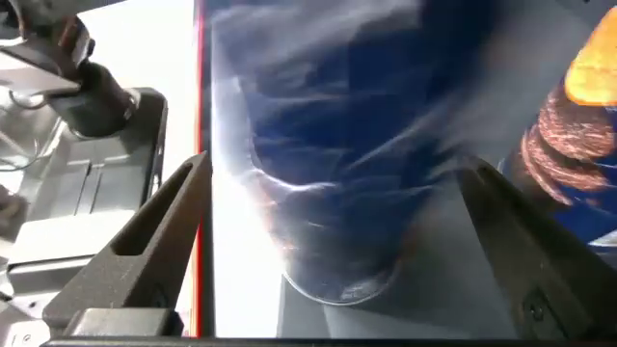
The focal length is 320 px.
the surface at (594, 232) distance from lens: 134mm.
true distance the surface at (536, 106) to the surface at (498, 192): 143mm.
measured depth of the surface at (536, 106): 201mm.
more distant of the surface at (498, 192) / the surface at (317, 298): The surface at (317, 298).
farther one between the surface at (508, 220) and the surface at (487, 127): The surface at (487, 127).
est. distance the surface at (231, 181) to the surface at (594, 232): 186mm.
